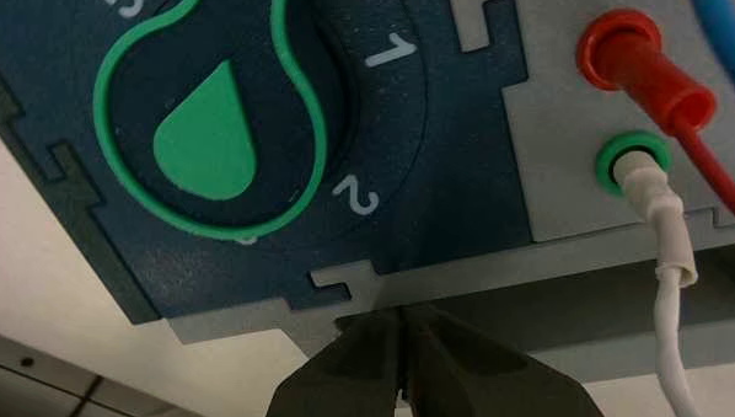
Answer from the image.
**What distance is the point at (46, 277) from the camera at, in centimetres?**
The point at (46, 277) sits about 25.4 centimetres away.

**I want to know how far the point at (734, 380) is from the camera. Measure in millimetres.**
243 millimetres from the camera.

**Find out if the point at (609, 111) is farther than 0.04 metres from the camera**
Yes

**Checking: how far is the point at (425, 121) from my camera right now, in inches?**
Roughly 4.2 inches from the viewpoint.

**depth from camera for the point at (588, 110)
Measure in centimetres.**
Estimated at 10.2 centimetres.

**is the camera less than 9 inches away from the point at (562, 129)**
Yes

